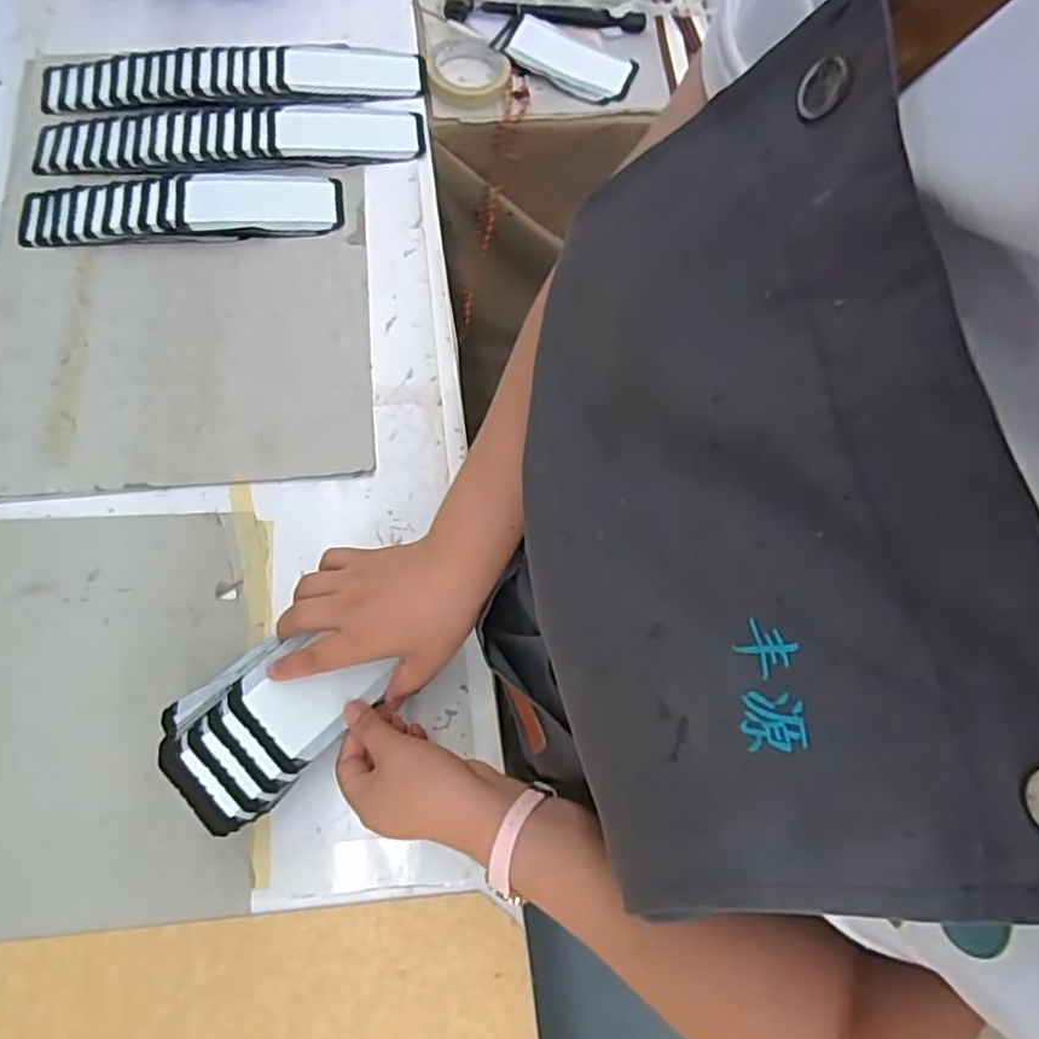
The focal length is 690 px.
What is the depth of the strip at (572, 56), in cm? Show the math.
Opposite edges: (497, 32), (628, 93)
Real size: about 17.0 cm
Apparent size = sqrt((628 - 497)^2 + (93 - 32)^2) = 145 px
Depth = focal length * real size / apparent size = 690 * 17.0 / 145 = 80.9 cm
